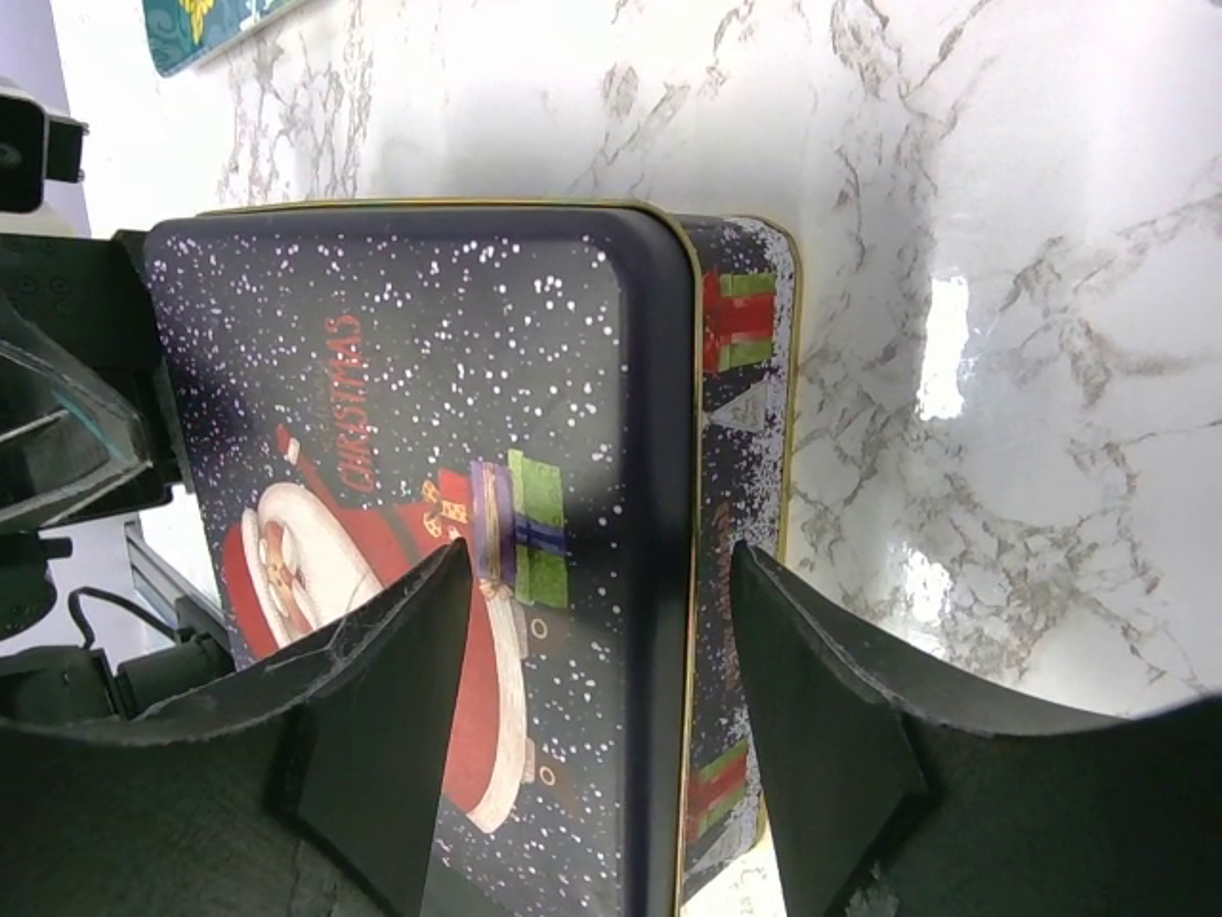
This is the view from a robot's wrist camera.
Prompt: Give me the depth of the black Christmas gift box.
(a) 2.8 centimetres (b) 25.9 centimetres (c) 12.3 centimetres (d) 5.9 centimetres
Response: c

